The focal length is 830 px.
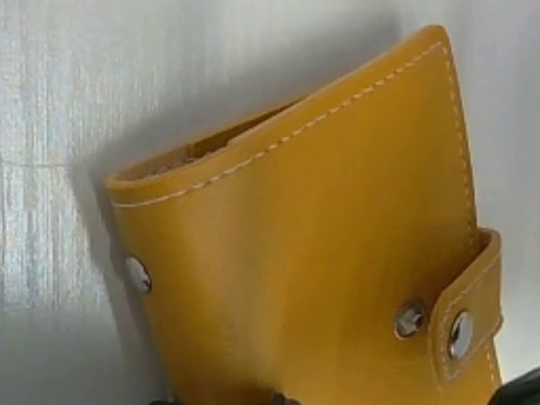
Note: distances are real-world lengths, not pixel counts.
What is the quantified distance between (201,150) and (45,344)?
4.1cm

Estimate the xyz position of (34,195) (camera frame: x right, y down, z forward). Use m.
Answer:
(-0.036, -0.001, 0.124)

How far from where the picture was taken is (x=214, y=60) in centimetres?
14.4

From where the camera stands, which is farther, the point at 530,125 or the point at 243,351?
the point at 530,125

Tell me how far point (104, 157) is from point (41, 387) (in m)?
0.038

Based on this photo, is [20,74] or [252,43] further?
[252,43]

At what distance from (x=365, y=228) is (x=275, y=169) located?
2.5 centimetres

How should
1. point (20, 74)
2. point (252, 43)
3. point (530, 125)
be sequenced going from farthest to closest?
point (530, 125) > point (252, 43) > point (20, 74)

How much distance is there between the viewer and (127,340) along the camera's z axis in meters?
0.139

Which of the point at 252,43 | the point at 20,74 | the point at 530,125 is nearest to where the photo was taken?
the point at 20,74

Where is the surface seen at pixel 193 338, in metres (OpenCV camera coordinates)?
(-0.013, 0.022, 0.133)

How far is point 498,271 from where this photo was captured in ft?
0.585

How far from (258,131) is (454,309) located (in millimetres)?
59

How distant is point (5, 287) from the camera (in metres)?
0.123

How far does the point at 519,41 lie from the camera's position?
0.202 meters

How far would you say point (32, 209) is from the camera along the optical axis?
0.124 meters

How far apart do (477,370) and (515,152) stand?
0.057 m

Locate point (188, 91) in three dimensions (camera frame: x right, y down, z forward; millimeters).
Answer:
(-14, -18, 141)

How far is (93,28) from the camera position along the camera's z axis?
12.8cm

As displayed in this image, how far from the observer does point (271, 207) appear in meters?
0.137

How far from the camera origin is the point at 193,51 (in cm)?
14.1

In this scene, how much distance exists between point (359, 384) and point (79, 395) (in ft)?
0.180
